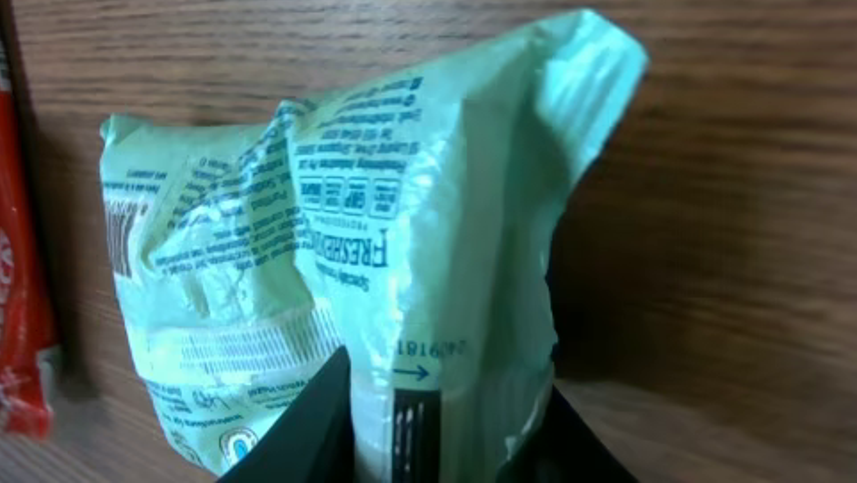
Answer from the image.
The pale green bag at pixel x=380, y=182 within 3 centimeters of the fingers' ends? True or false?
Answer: false
